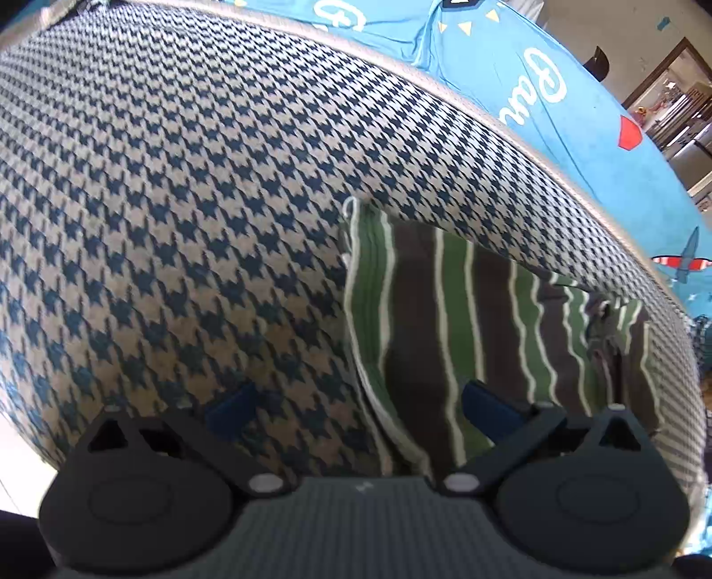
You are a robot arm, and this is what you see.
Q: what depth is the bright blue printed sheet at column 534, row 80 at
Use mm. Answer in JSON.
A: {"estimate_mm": 339}
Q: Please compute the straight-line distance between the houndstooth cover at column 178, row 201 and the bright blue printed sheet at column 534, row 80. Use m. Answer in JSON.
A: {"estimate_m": 0.466}
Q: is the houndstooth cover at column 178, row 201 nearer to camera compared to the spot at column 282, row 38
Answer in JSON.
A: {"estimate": true}
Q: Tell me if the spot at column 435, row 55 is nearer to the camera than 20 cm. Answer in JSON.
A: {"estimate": false}
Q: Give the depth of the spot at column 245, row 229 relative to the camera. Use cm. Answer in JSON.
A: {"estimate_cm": 19.8}
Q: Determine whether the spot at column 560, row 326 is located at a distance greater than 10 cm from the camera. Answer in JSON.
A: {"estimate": true}
